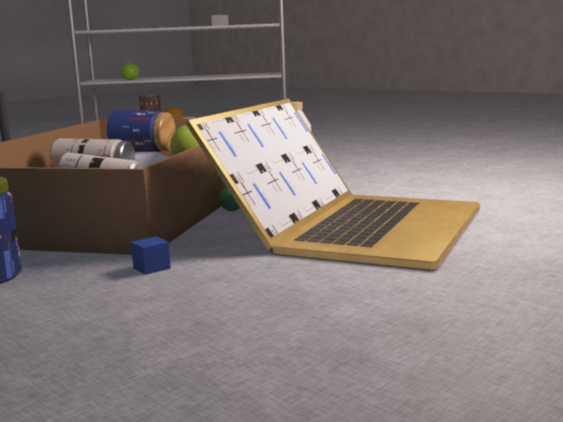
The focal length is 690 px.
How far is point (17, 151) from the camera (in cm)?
128.4
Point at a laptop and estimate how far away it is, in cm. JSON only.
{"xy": [317, 197], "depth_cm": 110.1}
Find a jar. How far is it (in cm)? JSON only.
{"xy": [142, 129], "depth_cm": 131.2}
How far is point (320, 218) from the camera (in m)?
1.056
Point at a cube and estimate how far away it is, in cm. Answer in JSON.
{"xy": [150, 255], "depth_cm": 86.1}
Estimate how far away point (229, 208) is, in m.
1.156
